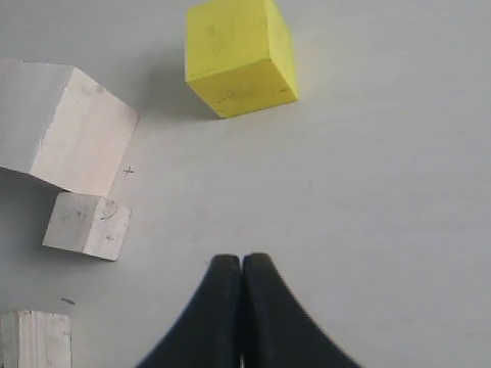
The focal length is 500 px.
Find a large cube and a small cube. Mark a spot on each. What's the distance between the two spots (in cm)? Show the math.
Large cube: at (47, 125), depth ≈ 33.8 cm
Small cube: at (15, 351), depth ≈ 32.2 cm
Gap in the image plane ≈ 14.4 cm
Depth gap = 33.8 - 32.2 = 1.6 cm
Straight-line distance = √(gap in the image plane² + depth gap²) = √(14.4² + 1.6²) = 14.5 cm
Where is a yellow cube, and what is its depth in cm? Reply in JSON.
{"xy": [240, 69], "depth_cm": 32.1}
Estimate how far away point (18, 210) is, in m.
0.436
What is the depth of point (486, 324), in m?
0.266
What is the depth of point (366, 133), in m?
0.332
